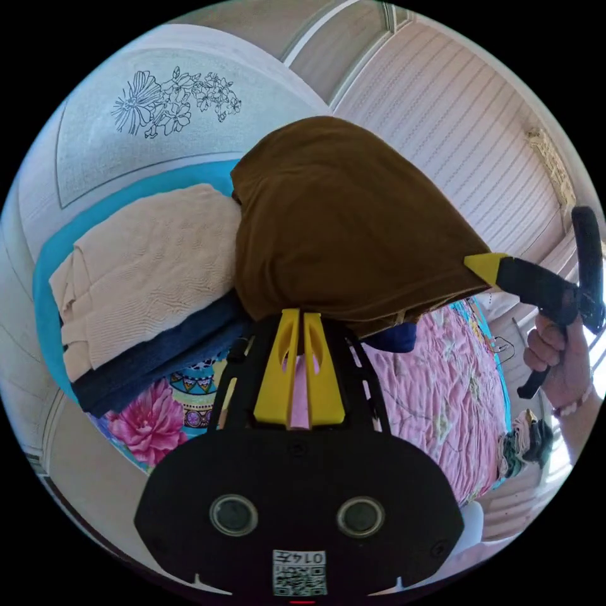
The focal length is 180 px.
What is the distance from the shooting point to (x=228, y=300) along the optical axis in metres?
0.251

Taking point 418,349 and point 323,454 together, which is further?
point 418,349

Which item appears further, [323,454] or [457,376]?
[457,376]

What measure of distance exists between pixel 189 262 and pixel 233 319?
0.107 metres

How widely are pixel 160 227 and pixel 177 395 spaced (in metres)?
0.272

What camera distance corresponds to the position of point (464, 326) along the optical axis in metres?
0.852

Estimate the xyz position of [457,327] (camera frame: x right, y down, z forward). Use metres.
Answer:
(0.830, 0.097, 0.751)

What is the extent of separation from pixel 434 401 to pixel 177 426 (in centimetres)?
58.5

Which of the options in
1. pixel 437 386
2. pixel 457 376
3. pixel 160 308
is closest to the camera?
pixel 160 308

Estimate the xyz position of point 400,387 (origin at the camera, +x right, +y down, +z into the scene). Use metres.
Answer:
(0.226, 0.182, 0.362)

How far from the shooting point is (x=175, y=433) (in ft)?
0.542

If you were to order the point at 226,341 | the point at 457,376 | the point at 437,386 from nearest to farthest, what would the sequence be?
1. the point at 226,341
2. the point at 437,386
3. the point at 457,376

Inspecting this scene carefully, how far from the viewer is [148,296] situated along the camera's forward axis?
170 mm

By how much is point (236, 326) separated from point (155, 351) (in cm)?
11.8

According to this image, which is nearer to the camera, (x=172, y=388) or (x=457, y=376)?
(x=172, y=388)

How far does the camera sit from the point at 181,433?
0.168 meters

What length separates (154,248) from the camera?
0.211m

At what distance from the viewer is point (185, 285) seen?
204 mm

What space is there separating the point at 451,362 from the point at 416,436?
0.402 meters

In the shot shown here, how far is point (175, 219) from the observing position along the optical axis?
24.5cm

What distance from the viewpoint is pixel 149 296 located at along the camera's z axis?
0.171 m

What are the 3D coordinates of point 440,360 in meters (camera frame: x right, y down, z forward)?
(0.484, 0.178, 0.510)

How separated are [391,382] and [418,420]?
133 millimetres
